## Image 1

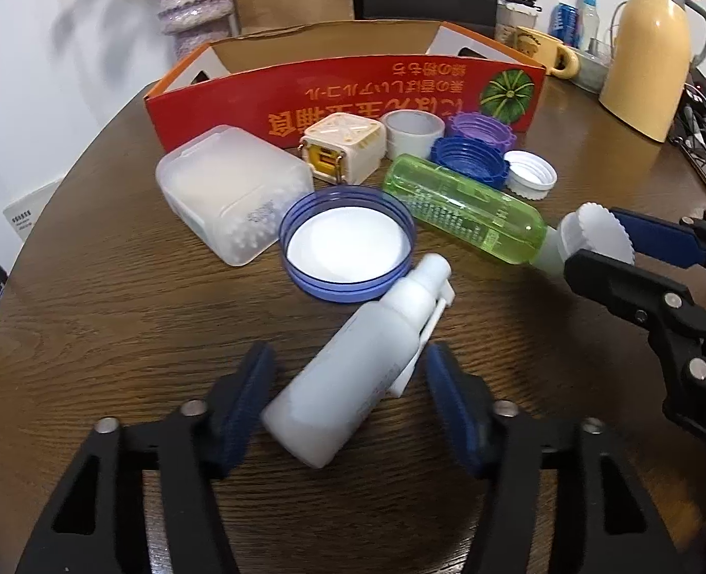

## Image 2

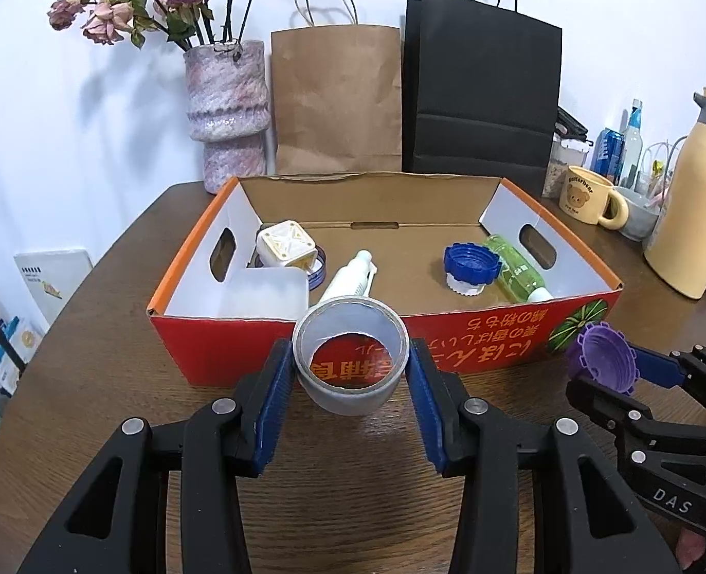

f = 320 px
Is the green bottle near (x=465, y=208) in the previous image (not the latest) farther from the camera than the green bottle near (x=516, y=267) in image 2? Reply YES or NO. NO
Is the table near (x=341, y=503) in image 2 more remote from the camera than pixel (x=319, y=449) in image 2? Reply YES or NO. NO
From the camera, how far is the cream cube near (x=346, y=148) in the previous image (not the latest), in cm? 16.7
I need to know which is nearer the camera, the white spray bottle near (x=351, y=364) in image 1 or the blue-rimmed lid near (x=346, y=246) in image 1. white spray bottle
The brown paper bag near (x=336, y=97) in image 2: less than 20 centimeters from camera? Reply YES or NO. NO
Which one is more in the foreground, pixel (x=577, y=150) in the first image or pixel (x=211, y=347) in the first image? pixel (x=211, y=347) in the first image
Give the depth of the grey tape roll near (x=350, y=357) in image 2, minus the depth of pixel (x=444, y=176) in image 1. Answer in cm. 2.3
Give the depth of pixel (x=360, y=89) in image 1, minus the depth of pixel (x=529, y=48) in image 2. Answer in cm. -13.3
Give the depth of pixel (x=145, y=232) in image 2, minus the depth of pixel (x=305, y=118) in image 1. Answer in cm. 16.1
